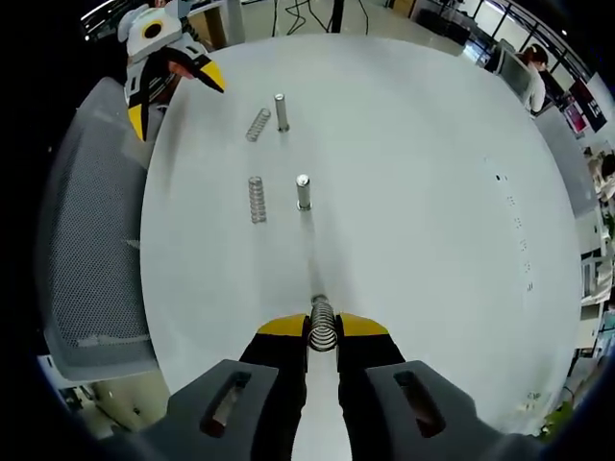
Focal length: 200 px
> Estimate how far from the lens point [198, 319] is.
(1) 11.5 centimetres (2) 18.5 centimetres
(2)
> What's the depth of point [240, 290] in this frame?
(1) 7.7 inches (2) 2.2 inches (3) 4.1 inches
(1)
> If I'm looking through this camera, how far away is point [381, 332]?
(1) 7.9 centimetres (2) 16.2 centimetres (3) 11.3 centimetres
(1)
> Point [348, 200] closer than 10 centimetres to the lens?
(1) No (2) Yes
(1)
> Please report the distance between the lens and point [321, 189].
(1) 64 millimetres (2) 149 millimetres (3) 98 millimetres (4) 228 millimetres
(4)
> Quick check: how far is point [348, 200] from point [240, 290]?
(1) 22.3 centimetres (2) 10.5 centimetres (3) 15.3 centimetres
(3)
